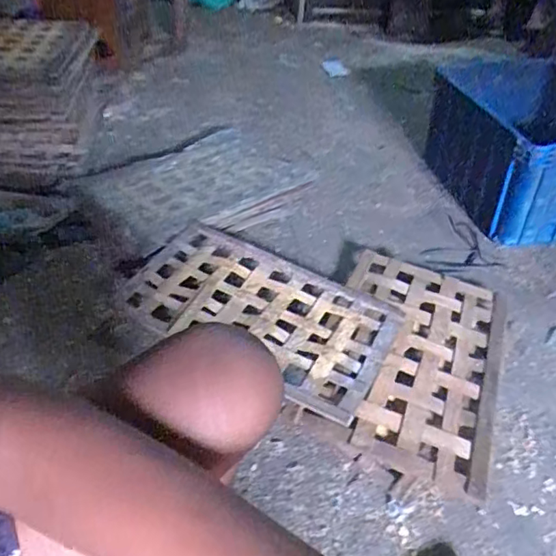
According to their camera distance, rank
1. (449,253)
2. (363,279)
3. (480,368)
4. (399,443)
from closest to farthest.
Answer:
(399,443)
(480,368)
(363,279)
(449,253)

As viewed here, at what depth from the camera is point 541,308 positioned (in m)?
1.23

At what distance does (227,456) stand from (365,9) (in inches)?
87.81

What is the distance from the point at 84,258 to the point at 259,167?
547 millimetres

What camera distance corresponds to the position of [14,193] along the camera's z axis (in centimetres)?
128.6

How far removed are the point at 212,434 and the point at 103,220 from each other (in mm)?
1031

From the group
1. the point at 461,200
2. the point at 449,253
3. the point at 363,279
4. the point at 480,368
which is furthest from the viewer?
the point at 461,200

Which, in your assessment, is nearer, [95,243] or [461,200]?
[95,243]

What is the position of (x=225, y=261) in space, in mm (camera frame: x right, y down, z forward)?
(-114, -36, 1164)

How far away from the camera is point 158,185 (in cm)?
136.6

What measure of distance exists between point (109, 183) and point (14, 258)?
28.8 centimetres

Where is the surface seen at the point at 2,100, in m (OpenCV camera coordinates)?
(-0.643, -0.414, 1.264)

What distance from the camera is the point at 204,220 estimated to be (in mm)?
1276

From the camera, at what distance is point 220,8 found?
2.41 metres

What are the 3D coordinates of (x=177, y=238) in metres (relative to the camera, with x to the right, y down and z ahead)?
(-0.219, -0.086, 1.180)

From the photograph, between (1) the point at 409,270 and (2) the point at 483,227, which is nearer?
(1) the point at 409,270

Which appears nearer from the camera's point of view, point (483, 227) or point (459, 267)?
point (459, 267)

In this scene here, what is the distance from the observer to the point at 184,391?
366 mm

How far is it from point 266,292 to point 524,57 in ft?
4.27

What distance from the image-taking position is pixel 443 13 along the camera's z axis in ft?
7.31

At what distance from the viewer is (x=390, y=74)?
2316 millimetres

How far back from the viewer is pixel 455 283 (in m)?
1.23

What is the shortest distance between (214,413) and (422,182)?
1.38 metres
